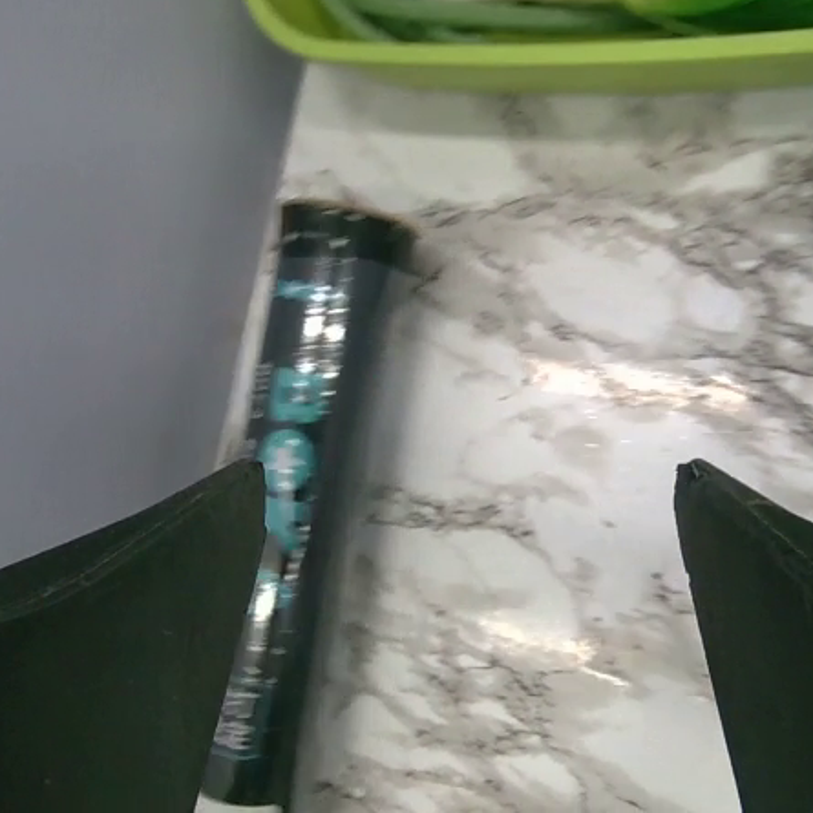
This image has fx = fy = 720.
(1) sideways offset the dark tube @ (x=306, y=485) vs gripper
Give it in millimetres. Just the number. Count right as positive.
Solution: -81
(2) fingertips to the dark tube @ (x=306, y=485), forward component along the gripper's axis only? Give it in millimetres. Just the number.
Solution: 90
